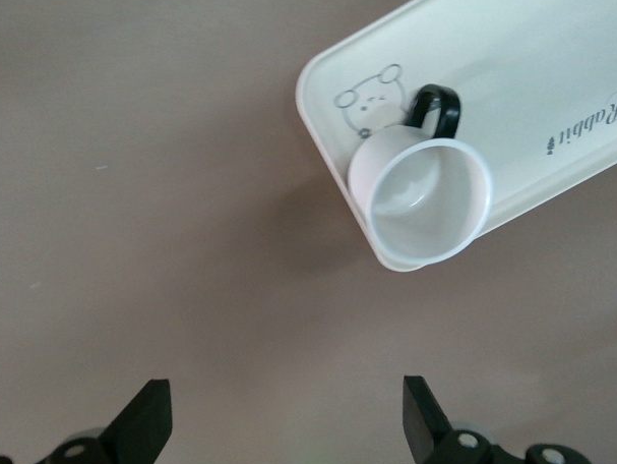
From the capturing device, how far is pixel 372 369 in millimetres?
452

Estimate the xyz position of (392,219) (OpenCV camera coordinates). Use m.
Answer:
(0.080, -0.012, 0.372)

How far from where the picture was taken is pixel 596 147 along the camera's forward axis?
37.5 centimetres

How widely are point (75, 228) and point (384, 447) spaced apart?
0.447 metres

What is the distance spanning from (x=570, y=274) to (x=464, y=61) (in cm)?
27.4

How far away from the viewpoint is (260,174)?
0.343 m

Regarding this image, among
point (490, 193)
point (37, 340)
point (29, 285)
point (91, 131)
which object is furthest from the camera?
point (37, 340)

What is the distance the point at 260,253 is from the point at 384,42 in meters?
0.210

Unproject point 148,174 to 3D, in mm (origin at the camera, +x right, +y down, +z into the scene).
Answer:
(-133, -48, 330)

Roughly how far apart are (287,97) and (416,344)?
302mm

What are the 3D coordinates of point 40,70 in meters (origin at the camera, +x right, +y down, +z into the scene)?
(-0.196, -0.118, 0.290)

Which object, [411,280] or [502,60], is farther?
[411,280]

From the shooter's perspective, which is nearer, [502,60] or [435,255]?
[435,255]

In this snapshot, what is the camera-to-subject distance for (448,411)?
1.634 feet

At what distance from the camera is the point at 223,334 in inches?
15.89

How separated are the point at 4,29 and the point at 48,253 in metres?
0.175

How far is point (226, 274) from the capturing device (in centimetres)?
37.7

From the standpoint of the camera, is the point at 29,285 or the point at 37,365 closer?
the point at 29,285

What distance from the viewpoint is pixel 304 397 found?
1.490ft

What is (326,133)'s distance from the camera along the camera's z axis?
0.336 m

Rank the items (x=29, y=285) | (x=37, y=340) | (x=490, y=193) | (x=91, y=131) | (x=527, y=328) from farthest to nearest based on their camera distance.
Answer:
(x=527, y=328) > (x=37, y=340) > (x=29, y=285) > (x=91, y=131) > (x=490, y=193)

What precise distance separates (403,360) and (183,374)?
0.245 meters

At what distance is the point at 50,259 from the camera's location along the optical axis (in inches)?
13.72
